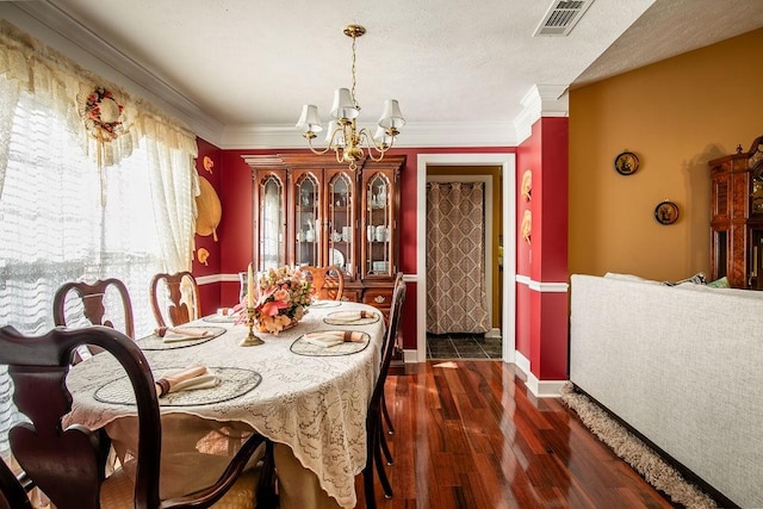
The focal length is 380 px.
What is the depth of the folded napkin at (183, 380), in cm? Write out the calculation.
Endpoints: (155, 388), (216, 376)
Real size ≈ 18.5 cm
Size in pixels = √((216 − 155)² + (388 − 376)²) = 62 px
Depth = focal length × real size / size in pixels = 380 × 18.5 / 62 = 113.4 cm
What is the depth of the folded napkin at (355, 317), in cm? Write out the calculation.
Endpoints: (328, 318), (376, 314)
Real size ≈ 27.2 cm
Size in pixels = √((376 − 328)² + (318 − 314)²) = 48 px
Depth = focal length × real size / size in pixels = 380 × 27.2 / 48 = 215.3 cm
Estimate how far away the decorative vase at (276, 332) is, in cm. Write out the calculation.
Endpoints: (255, 325), (298, 322)
Real size ≈ 20.2 cm
Size in pixels = √((298 − 255)² + (325 − 322)²) = 43 px
Depth = focal length × real size / size in pixels = 380 × 20.2 / 43 = 178.5 cm
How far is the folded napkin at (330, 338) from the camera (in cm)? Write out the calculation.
Endpoints: (304, 340), (365, 335)
Real size ≈ 26.6 cm
Size in pixels = √((365 − 304)² + (340 − 335)²) = 61 px
Depth = focal length × real size / size in pixels = 380 × 26.6 / 61 = 165.7 cm
